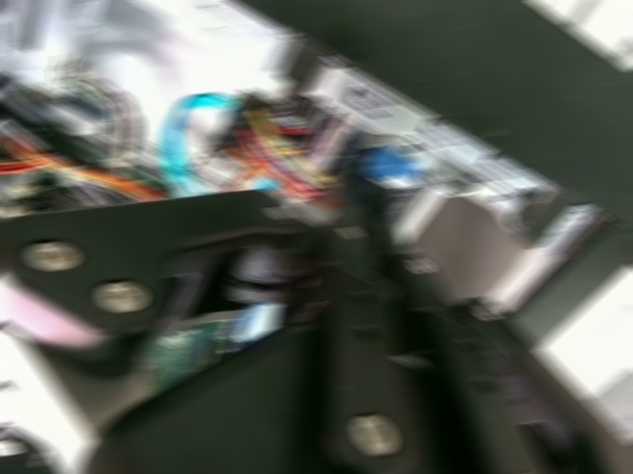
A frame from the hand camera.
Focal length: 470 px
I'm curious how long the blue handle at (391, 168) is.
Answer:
1.7 cm.
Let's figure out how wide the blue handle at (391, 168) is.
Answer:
1.0 cm.
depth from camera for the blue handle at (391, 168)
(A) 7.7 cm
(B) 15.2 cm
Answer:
(B) 15.2 cm
